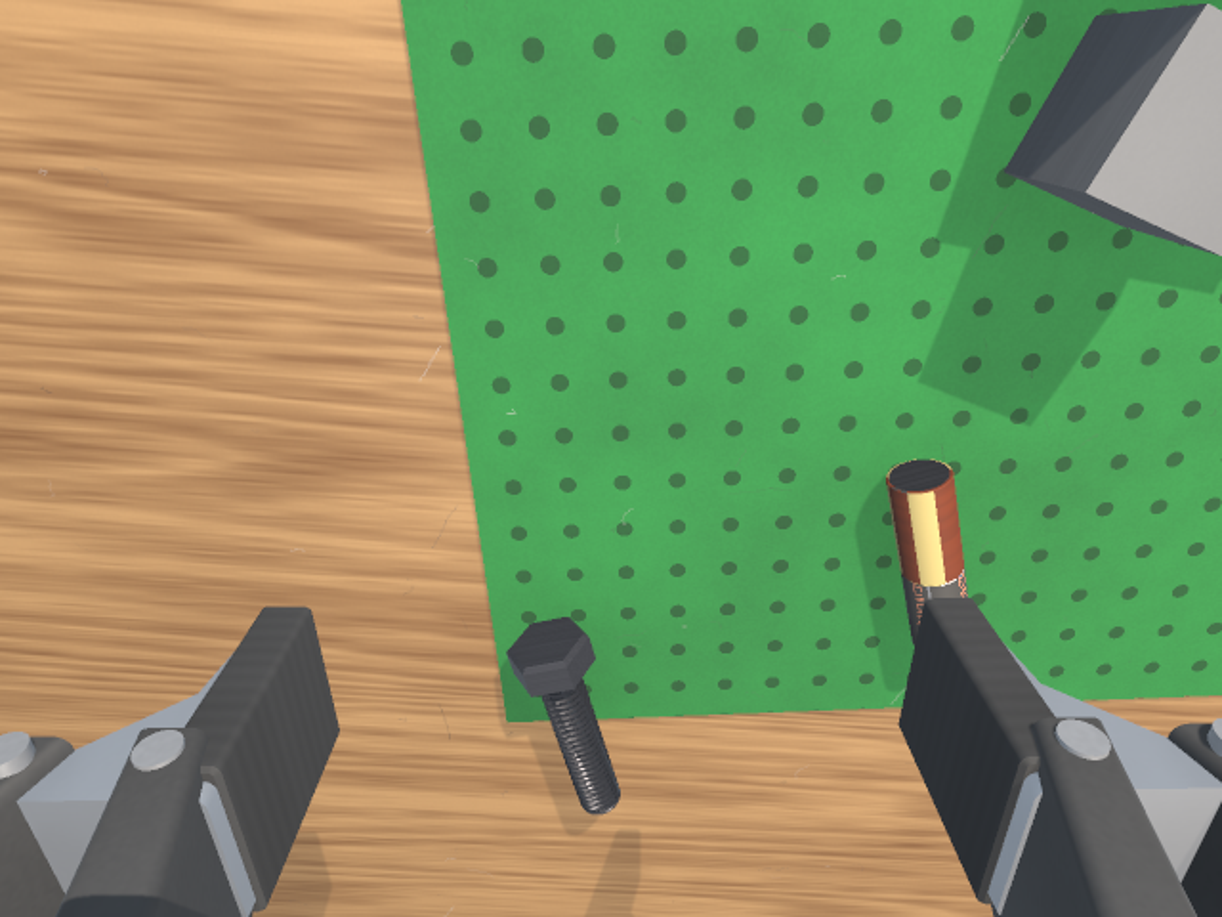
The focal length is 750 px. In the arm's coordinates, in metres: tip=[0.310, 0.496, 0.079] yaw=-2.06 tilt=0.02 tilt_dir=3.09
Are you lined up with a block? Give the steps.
Block: at (1137, 125)
Where the gripper would land: (612, 419)
Error right in the image ≈ 0.082 m
Error up in the image ≈ 0.062 m
Image right, in the arm's axes = (cos(yaw), sin(yaw)) = (cos(-2.06), sin(-2.06)) = (-0.470, -0.883)
Image up, in the arm's axes = (-sin(yaw), cos(yaw)) = (0.883, -0.470)
Move = error right × image right + error up × image up = 0.082 × (-0.470, -0.883) + 0.062 × (0.883, -0.470) = (0.016, -0.102) m
Target = tip + move = (0.310, 0.496) + (0.016, -0.102) = (0.326, 0.394) m
Distance to move = √(0.016² + (-0.102)²) = 0.103 m
Lined up (within 0.02 m)? 0.103 ≥ 0.02, so no
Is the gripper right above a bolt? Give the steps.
Bolt: at (556, 675)
Where the gripper would land: (612, 419)
Error right in the image ≈ -0.014 m
Error up in the image ≈ -0.059 m
Image right, in the arm's axes = (cos(yaw), sin(yaw)) = (cos(-2.06), sin(-2.06)) = (-0.470, -0.883)
Image up, in the arm's axes = (-sin(yaw), cos(yaw)) = (0.883, -0.470)
Move = error right × image right + error up × image up = -0.014 × (-0.470, -0.883) + (-0.059) × (0.883, -0.470) = (-0.046, 0.040) m
Target = tip + move = (0.310, 0.496) + (-0.046, 0.040) = (0.264, 0.536) m
Distance to move = √((-0.046)² + 0.040²) = 0.061 m
Lined up (within 0.02 m)? 0.061 ≥ 0.02, so no
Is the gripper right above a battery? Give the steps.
Battery: at (927, 533)
Where the gripper would land: (612, 419)
Error right in the image ≈ 0.070 m
Error up in the image ≈ -0.023 m
Image right, in the arm's axes = (cos(yaw), sin(yaw)) = (cos(-2.06), sin(-2.06)) = (-0.470, -0.883)
Image up, in the arm's axes = (-sin(yaw), cos(yaw)) = (0.883, -0.470)
Move = error right × image right + error up × image up = 0.070 × (-0.470, -0.883) + (-0.023) × (0.883, -0.470) = (-0.053, -0.051) m
Target = tip + move = (0.310, 0.496) + (-0.053, -0.051) = (0.257, 0.445) m
Distance to move = √((-0.053)² + (-0.051)²) = 0.074 m
Lined up (within 0.02 m)? 0.074 ≥ 0.02, so no
